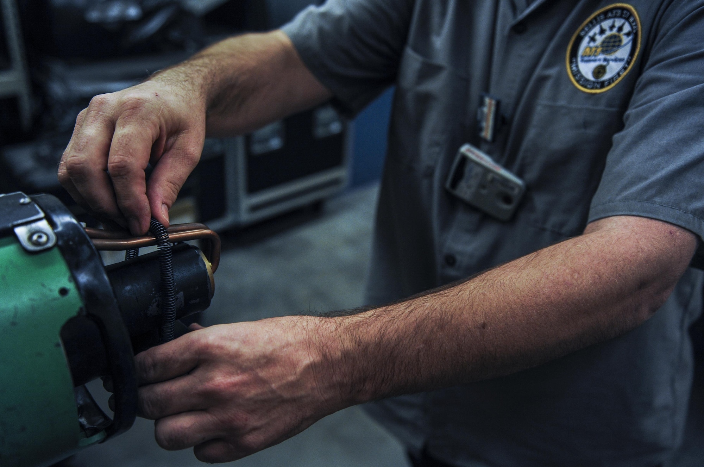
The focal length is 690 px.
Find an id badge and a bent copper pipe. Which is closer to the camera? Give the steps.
Id badge: at (484, 183), depth ≈ 72.4 cm
Bent copper pipe: at (148, 240), depth ≈ 56.4 cm
Compare the depths: 56.4 < 72.4
Answer: bent copper pipe
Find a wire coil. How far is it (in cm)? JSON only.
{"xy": [164, 279], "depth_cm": 54.4}
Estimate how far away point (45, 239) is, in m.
0.48
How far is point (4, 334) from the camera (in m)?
0.46
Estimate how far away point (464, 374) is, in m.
0.57
